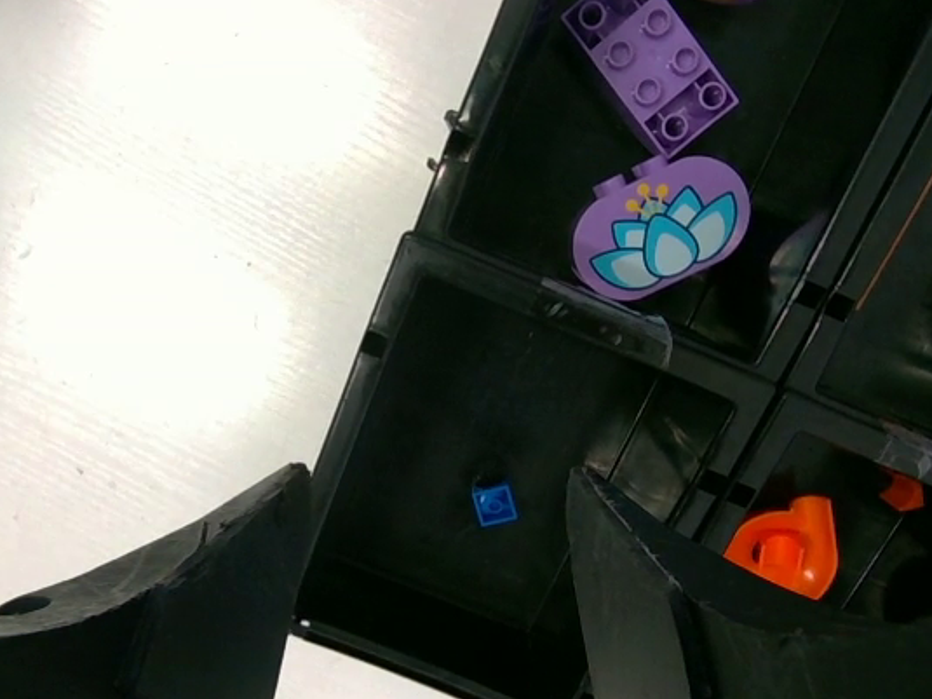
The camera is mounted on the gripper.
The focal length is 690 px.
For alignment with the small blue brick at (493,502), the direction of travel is right.
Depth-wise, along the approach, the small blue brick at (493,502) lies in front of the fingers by 7 cm.
